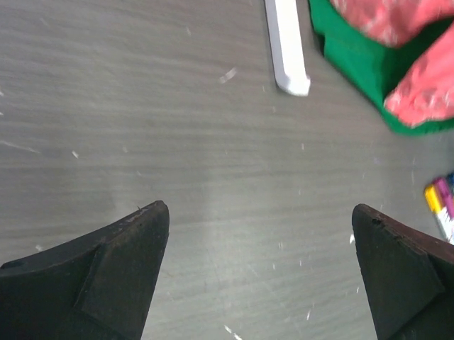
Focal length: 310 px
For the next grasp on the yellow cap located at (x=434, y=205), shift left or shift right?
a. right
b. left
a. right
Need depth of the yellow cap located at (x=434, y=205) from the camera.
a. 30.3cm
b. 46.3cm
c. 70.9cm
b. 46.3cm
